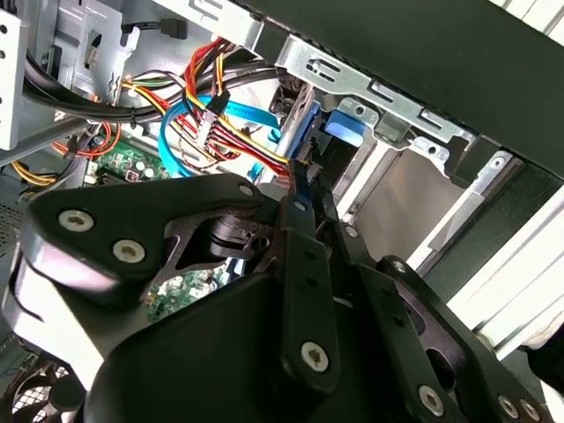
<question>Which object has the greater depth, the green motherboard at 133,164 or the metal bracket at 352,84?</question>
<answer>Probably the green motherboard.</answer>
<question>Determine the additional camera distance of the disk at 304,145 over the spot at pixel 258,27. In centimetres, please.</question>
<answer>3.8 centimeters.</answer>
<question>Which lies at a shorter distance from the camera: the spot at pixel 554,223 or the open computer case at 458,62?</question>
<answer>The nearer one is the open computer case at 458,62.</answer>
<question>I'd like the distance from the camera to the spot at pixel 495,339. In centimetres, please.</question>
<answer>Roughly 40.5 centimeters.</answer>
